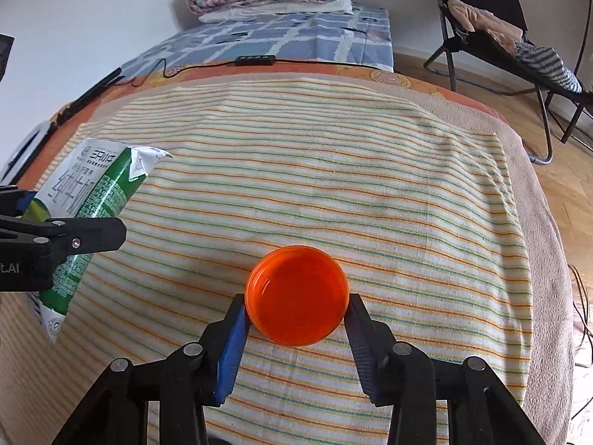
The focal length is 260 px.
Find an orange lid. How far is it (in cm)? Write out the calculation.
Position in the image: (297, 292)
Endpoints: (261, 331), (333, 259)
Size in pixels = sqrt((333 - 261)**2 + (331 - 259)**2) = 102 px
Actual size ~ 4.7 cm
Distance = focal length * actual size / size in pixels = 260 * 4.7 / 102 = 12.0 cm
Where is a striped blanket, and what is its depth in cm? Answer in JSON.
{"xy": [345, 170], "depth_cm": 18.2}
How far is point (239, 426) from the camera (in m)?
0.10
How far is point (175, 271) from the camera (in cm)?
14.8
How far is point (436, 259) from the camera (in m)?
0.14
